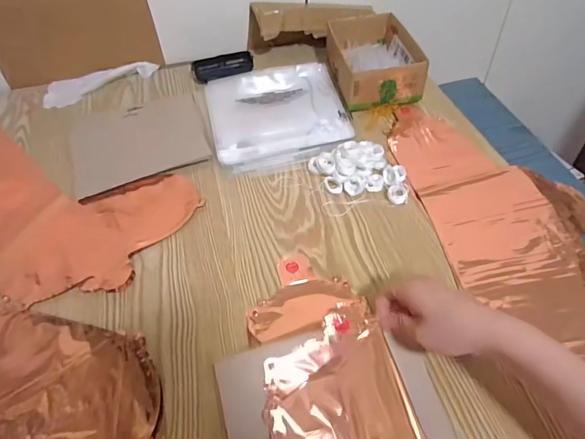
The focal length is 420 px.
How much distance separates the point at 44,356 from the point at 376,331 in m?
0.343

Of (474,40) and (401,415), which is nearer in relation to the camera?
(401,415)

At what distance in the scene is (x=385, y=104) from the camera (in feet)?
2.212

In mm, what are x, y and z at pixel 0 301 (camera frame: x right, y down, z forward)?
(-335, 92, 485)

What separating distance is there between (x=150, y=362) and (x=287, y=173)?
0.977ft

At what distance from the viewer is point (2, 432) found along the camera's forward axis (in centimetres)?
39.8

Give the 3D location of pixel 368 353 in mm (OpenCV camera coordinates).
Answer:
(71, 124, 397)

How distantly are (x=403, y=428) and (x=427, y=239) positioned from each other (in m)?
0.217

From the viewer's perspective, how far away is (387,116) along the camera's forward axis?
659 millimetres

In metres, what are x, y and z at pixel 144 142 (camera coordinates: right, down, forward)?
(-0.230, -0.121, 0.642)

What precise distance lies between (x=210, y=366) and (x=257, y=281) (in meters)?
0.104

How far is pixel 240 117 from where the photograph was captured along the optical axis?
0.664 meters

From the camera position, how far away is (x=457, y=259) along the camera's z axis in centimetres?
48.3

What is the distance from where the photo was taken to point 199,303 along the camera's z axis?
47.7 cm

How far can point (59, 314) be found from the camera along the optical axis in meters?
0.469

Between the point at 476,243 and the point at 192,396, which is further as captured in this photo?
the point at 476,243

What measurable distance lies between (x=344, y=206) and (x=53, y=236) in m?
0.379

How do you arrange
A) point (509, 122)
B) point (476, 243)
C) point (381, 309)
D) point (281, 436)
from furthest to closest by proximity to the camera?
point (509, 122)
point (476, 243)
point (381, 309)
point (281, 436)

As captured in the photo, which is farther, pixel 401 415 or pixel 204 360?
pixel 204 360

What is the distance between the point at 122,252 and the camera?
0.515 meters

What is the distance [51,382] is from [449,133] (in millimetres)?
595

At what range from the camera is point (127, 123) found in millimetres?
673

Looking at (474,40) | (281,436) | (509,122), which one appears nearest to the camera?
(281,436)
